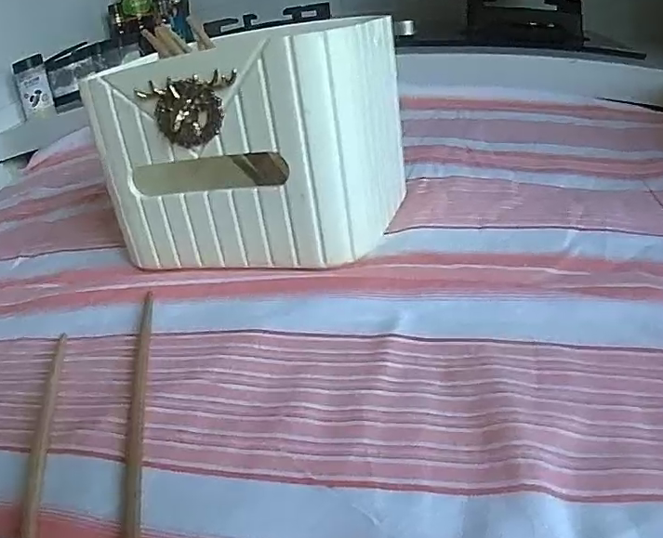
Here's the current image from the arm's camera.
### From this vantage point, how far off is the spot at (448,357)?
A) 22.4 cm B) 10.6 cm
A

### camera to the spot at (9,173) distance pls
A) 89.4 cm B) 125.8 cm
A

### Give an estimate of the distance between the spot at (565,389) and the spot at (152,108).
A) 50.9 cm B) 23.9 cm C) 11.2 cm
B

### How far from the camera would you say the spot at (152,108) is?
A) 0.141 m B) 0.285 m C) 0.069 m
B

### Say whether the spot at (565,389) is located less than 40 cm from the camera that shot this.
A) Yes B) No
A

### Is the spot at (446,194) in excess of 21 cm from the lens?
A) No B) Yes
B

